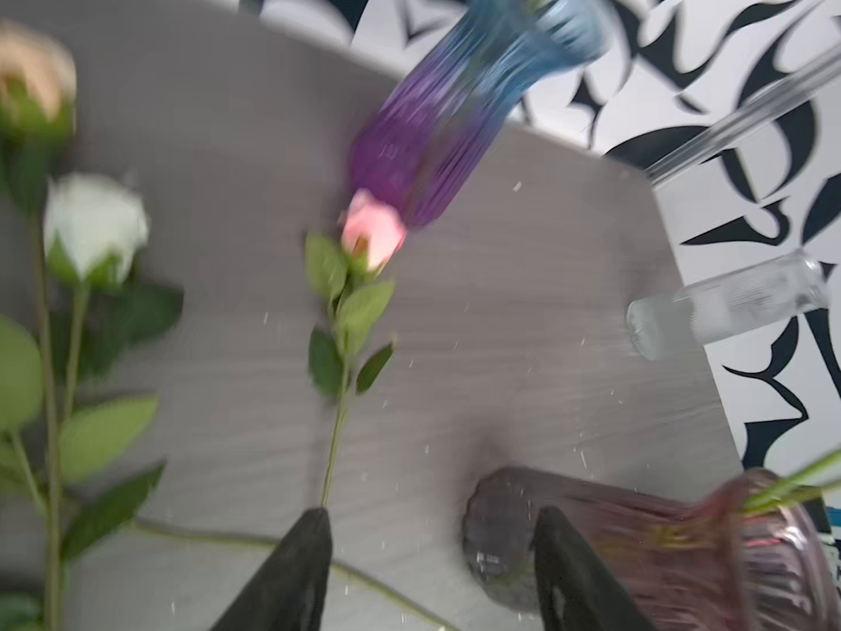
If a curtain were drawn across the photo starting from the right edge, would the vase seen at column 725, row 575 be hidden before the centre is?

Yes

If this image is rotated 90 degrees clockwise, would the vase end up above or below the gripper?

Below

